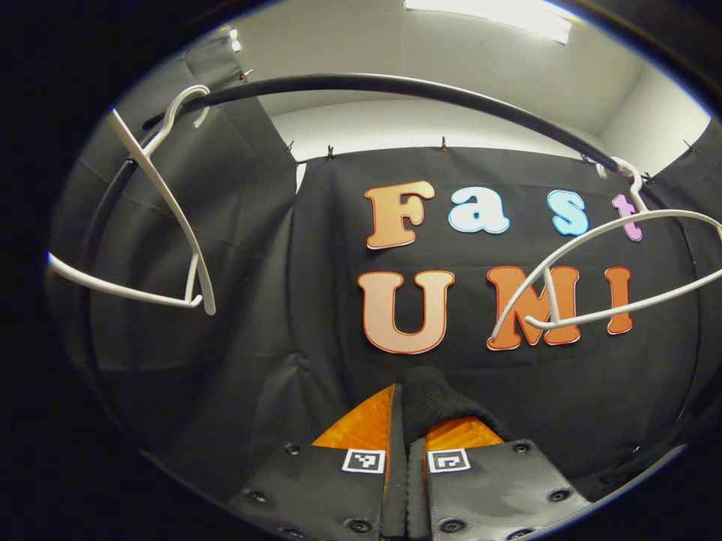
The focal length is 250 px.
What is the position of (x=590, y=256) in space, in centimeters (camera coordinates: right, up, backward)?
(82.4, 6.4, -57.5)

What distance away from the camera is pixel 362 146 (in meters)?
1.00

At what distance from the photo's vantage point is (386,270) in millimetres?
809

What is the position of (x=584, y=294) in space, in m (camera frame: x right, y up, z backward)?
(0.760, -0.096, -0.557)

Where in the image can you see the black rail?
[394, 86]

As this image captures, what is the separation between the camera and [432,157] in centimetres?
86.6

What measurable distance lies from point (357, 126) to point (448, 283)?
4.037 feet

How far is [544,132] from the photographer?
120mm

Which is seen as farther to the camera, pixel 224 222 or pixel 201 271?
pixel 224 222

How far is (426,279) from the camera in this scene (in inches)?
29.83

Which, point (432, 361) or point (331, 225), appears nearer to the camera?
point (432, 361)

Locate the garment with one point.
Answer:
[429, 394]

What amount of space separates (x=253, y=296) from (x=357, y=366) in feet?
1.44

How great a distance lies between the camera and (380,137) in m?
1.17

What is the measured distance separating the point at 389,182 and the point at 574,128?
1921 mm

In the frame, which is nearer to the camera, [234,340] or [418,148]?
[234,340]

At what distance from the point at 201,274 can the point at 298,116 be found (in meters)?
1.81

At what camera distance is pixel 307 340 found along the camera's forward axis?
81.6 cm

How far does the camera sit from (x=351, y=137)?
121.3 cm
